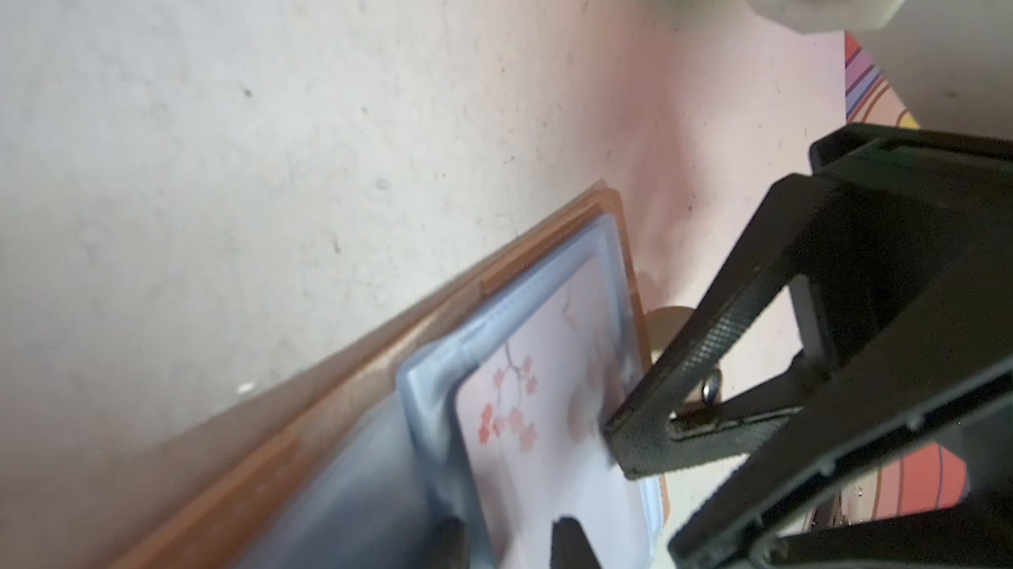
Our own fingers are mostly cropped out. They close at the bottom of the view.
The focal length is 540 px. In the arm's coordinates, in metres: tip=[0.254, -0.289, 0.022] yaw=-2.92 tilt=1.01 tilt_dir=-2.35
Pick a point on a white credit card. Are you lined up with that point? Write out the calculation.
White credit card: pixel (533, 439)
Going straight down, the gripper lands at: (460, 532)
Offset right in the picture ≈ 0.021 m
Offset up in the picture ≈ 0.012 m
Picture right, in the arm's axes = (cos(yaw), sin(yaw)) = (cos(-2.92), sin(-2.92)) = (-0.976, -0.220)
Picture up, in the arm's axes = (-sin(yaw), cos(yaw)) = (0.220, -0.976)
Move = offset right × picture right + offset up × picture up = 0.021 × (-0.976, -0.220) + 0.012 × (0.220, -0.976) = (-0.018, -0.016) m
New position = tip + move = (0.254, -0.289) + (-0.018, -0.016) = (0.236, -0.305) m
Length of the move = √((-0.018)² + (-0.016)²) = 0.024 m
Lined up (within 0.02 m)? 0.024 ≥ 0.02, so no
